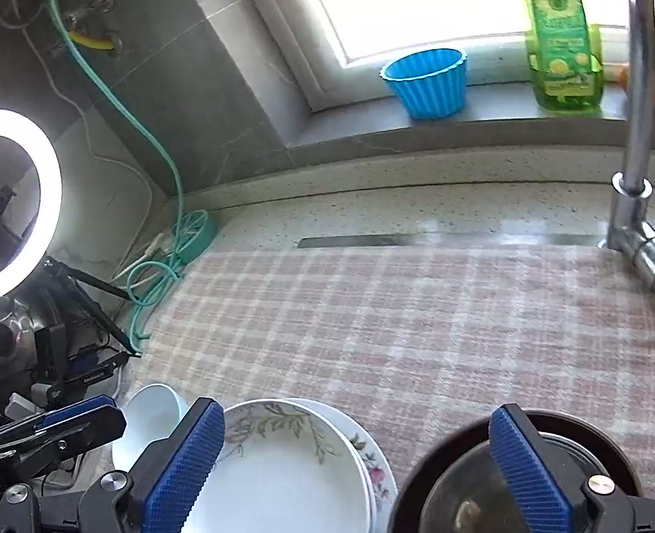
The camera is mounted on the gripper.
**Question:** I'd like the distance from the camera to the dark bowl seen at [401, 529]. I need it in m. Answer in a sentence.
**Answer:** The camera is separated from the dark bowl seen at [401, 529] by 0.170 m.

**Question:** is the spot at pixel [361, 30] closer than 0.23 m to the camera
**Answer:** No

